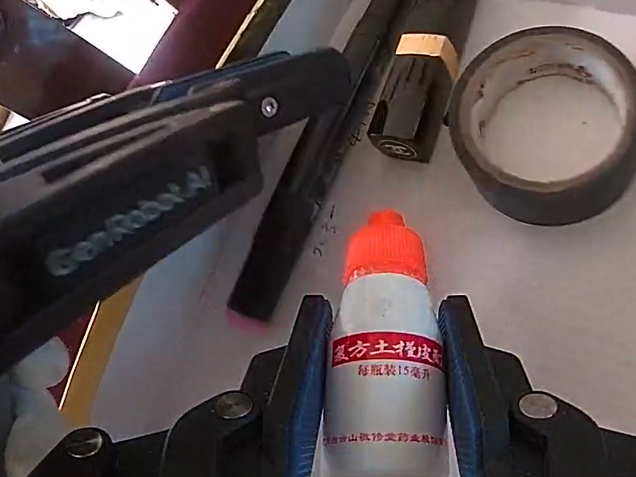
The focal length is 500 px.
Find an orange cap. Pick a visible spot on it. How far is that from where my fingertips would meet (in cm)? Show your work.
Where the fingertips would meet: at (385, 330), depth ≈ 12.9 cm
Orange cap: at (381, 245), depth ≈ 11.7 cm
Forward = object depth − fingertip depth = 11.7 − 12.9 = -1.2 cm
Right of the fingertips ≈ -0.1 cm
Down from the fingertips ≈ -2.4 cm
Distance = √(forward² + right² + down²) = √((-1.2)² + (-0.1)² + (-2.4)²) = 2.7 cm
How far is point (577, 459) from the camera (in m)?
0.063
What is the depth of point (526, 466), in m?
0.067
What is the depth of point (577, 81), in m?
0.139
